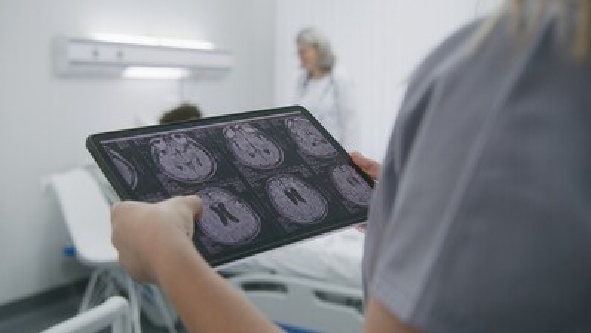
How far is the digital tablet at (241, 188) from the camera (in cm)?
78.1
